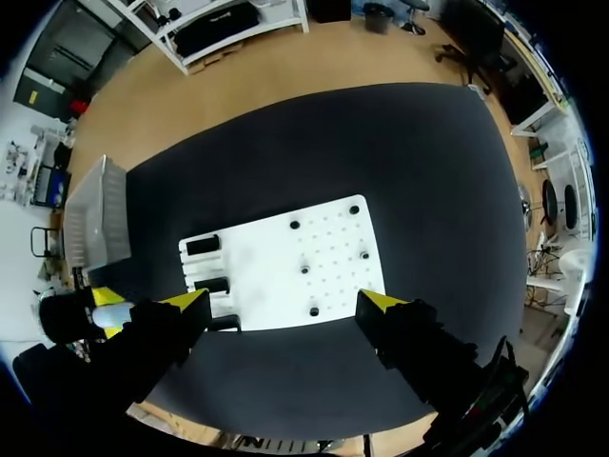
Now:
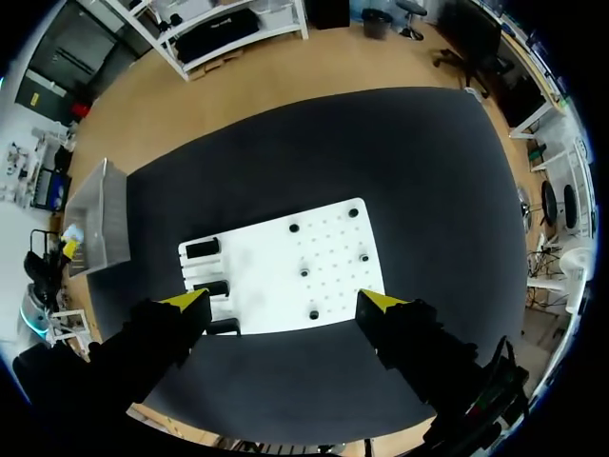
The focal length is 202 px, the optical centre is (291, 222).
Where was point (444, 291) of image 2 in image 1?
[444, 289]
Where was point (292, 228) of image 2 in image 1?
[293, 225]
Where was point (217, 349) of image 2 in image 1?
[218, 346]
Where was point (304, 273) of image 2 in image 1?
[304, 270]
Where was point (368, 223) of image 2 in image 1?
[369, 220]
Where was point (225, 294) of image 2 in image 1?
[226, 291]
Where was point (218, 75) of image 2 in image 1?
[217, 69]
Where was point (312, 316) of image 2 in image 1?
[312, 313]
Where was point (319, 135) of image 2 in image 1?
[320, 131]
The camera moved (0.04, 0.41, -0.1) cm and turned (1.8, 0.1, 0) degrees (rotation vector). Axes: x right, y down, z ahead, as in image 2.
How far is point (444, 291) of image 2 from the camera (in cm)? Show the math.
Same point in image 1: (444, 289)
Lens distortion: too large to triangulate
Depth ≈ 22.5 cm
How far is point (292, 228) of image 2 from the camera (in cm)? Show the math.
Same point in image 1: (293, 225)
Lens distortion: small
With the camera's turn undone = (293, 225) rotated by (-1.8, -0.1, 0) degrees = (293, 231)
Disparity in y = 231 - 228 = 3 px, too small to triangulate
Depth ≈ 26.0 cm
